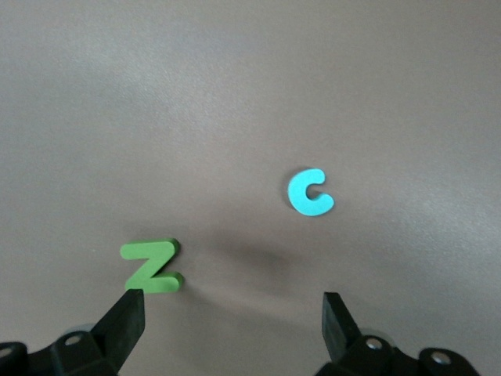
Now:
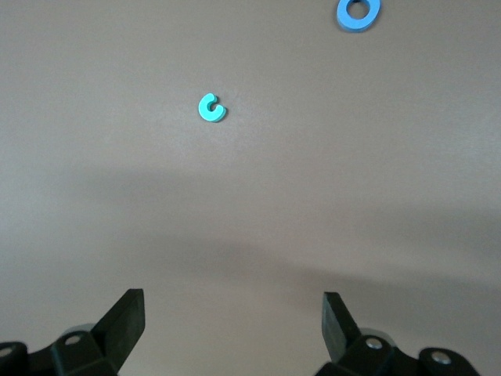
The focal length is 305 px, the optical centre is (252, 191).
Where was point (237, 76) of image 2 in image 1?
[368, 156]
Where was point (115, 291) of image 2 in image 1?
out of view
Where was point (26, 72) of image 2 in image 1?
out of view
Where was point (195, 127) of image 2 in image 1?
[267, 207]
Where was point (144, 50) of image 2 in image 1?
[219, 40]
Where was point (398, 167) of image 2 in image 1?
out of view
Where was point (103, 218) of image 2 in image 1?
[44, 292]
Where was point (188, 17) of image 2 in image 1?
[320, 22]
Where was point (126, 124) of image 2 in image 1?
[140, 154]
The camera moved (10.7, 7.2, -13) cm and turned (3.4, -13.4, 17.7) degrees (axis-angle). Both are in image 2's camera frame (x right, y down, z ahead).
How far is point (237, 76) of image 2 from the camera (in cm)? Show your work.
Match in image 1: (368, 156)
Lens distortion: small
With the camera's turn undone = (368, 156) rotated by (-3.4, 13.4, -17.7) degrees = (440, 122)
Parallax in x = 440 - 237 = 203 px
Pixels from centre = 440 - 252 = 188 px
Depth = (focal length * move right - pixels from centre * move ahead) / parallax = (305 * 10.7 - 188 * (-13)) / 203 = (3263.5 - (-2444)) / 203 = 5707.5 / 203 = 28.1 cm
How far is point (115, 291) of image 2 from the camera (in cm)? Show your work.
Match in image 1: out of view, so can't triangulate
Depth ≈ 33.3 cm
